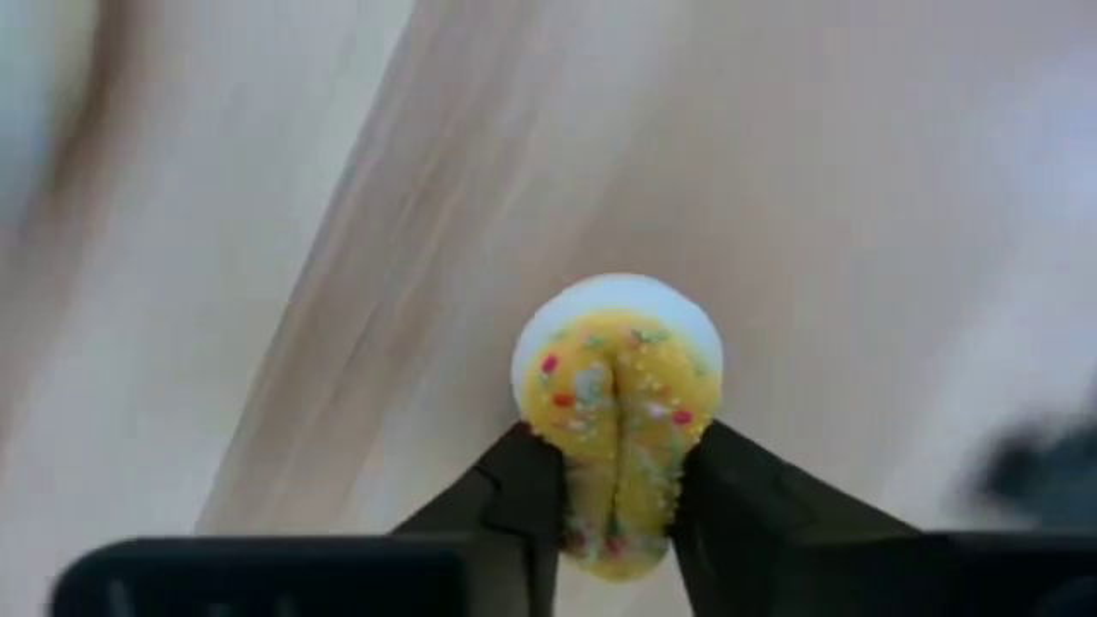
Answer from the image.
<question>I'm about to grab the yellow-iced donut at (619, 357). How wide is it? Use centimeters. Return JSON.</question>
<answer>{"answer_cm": 2.7}</answer>
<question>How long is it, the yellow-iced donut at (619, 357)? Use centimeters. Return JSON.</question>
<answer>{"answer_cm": 3.9}</answer>
